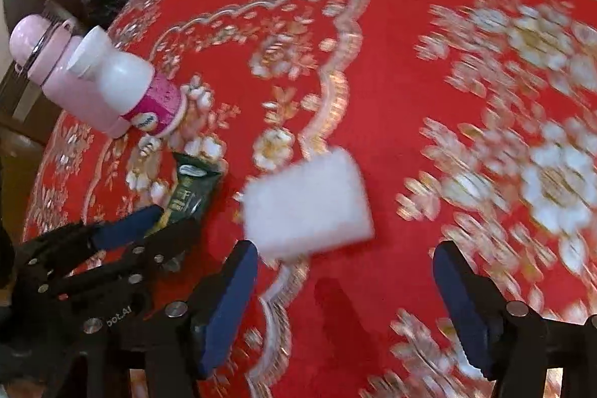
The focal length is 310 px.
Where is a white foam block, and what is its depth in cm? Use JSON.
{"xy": [306, 208], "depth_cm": 13.9}
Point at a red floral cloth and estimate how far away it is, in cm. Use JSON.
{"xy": [418, 9], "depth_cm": 20.7}
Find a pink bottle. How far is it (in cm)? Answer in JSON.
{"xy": [84, 94], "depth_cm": 20.8}
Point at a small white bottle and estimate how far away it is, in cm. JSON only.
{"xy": [131, 87], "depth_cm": 18.8}
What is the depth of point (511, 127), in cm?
15.3
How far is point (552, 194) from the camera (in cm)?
13.2
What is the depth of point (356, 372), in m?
0.13
